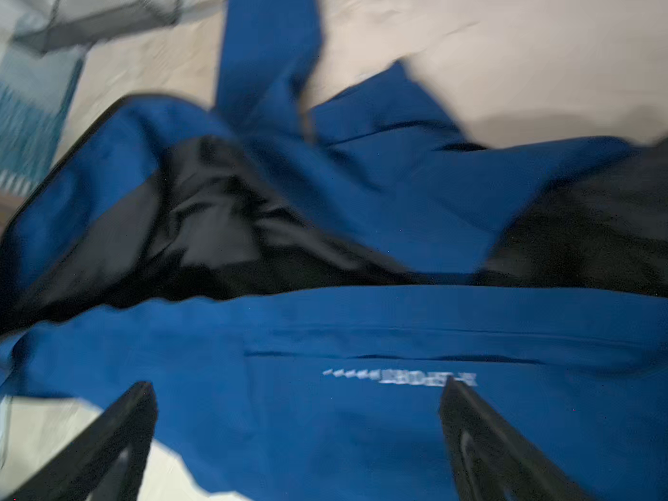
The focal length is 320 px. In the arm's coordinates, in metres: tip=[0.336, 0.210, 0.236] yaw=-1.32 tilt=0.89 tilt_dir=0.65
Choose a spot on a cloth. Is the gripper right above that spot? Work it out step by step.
Cloth: pixel (299, 380)
Going straight down, the gripper lands at: (389, 367)
Error right in the image ≈ -0.064 m
Error up in the image ≈ -0.009 m
Image right, in the arm's axes = (cos(yaw), sin(yaw)) = (cos(-1.32), sin(-1.32)) = (0.248, -0.969)
Image up, in the arm's axes = (-sin(yaw), cos(yaw)) = (0.969, 0.248)
Move = error right × image right + error up × image up = -0.064 × (0.248, -0.969) + (-0.009) × (0.969, 0.248) = (-0.025, 0.060) m
Goal = tip + move = (0.336, 0.210) + (-0.025, 0.060) = (0.311, 0.270) m
Length of the move = √((-0.025)² + 0.060²) = 0.065 m
Lined up (within 0.02 m)? 0.065 ≥ 0.02, so no
